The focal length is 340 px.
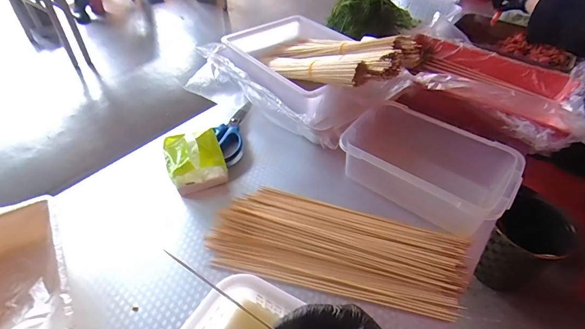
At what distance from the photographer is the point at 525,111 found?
2.135 ft

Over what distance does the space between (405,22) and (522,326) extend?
3.169 ft

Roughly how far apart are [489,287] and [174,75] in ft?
5.78

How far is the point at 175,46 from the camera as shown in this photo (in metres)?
2.16

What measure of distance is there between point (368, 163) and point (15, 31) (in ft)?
7.86

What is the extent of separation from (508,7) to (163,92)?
140.3 cm

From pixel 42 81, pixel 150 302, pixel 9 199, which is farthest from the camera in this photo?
pixel 42 81

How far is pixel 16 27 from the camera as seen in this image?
200.4 centimetres

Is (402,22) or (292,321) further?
(402,22)

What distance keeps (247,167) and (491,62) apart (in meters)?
0.67

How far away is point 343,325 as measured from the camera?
0.992 ft

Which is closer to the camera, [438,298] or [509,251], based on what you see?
[438,298]

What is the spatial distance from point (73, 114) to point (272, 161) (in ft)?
4.55

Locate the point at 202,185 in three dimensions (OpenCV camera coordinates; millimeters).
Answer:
(-152, 35, 581)

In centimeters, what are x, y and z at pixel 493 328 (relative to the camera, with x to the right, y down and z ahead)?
(57.7, 47.1, 98.3)

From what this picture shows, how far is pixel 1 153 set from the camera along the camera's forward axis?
134.6cm

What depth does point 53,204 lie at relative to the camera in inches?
19.58

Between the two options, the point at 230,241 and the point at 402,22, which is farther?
the point at 402,22

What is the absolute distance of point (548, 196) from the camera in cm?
103.7

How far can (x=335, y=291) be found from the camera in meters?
0.47

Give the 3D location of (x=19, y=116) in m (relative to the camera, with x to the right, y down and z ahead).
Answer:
(-1.291, -0.228, 1.626)

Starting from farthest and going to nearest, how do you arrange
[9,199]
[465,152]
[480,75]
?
1. [9,199]
2. [480,75]
3. [465,152]

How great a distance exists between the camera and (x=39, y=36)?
6.837 ft
